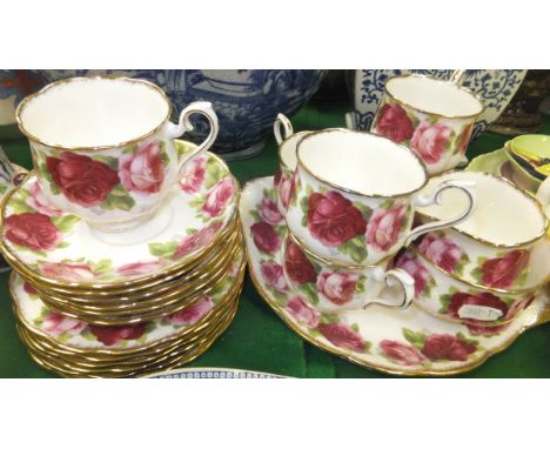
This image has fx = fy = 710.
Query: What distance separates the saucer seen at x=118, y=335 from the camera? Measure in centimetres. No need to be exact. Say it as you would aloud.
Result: Forty-two centimetres.
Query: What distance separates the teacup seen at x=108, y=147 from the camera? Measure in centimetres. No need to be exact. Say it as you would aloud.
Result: Thirty-nine centimetres.
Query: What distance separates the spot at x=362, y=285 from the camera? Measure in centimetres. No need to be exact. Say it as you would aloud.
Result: Forty-three centimetres.
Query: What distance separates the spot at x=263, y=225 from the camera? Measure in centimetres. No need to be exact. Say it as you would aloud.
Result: Fifty-two centimetres.
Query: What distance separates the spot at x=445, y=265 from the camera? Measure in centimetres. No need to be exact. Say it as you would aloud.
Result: Forty-five centimetres.
